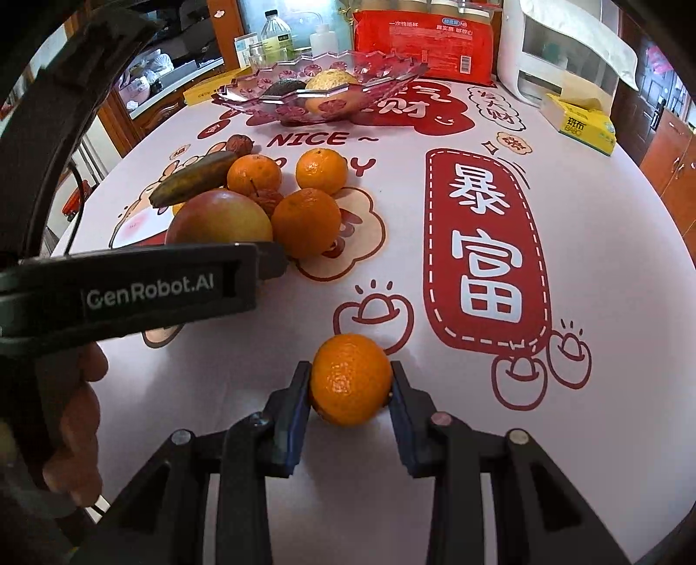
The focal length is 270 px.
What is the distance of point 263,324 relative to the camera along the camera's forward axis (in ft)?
0.50

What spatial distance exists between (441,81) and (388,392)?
0.57 m

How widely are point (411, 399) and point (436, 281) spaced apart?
90mm

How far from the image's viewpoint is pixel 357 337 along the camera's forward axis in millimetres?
109

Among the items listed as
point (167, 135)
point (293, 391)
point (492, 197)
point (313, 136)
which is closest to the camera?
point (293, 391)

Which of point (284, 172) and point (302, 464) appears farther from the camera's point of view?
point (284, 172)

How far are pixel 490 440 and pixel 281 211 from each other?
0.15 meters

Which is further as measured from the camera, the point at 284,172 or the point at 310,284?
the point at 284,172

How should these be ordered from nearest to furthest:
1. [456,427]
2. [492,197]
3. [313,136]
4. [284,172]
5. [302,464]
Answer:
[456,427], [302,464], [492,197], [284,172], [313,136]

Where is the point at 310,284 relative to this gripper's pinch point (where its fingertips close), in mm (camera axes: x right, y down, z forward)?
(-25, -46, 35)

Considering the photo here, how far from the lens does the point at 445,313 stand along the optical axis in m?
0.15

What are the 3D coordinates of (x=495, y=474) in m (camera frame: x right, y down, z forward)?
(0.045, 0.054, 0.059)

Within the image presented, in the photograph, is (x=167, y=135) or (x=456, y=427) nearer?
(x=456, y=427)

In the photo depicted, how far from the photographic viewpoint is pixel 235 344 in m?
0.15

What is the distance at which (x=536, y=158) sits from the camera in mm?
227

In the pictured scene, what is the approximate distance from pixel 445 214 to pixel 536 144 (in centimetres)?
24.0

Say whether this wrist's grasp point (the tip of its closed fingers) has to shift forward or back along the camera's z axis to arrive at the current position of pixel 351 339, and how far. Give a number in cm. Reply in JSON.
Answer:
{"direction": "back", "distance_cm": 2.2}

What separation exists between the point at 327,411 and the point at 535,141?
40.2 cm

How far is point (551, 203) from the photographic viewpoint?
188mm

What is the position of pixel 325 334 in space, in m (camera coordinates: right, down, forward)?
(-0.013, 0.020, 0.147)

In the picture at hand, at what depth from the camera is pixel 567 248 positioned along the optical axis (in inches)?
6.39

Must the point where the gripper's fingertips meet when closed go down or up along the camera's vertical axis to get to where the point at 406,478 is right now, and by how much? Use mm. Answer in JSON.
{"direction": "down", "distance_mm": 52}

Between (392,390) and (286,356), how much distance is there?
0.07m

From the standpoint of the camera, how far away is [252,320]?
155 millimetres

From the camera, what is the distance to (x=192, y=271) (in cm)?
6.2

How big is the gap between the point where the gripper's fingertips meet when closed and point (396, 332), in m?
0.03

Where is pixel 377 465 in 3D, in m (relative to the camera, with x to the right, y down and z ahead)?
(0.014, 0.082, 0.112)
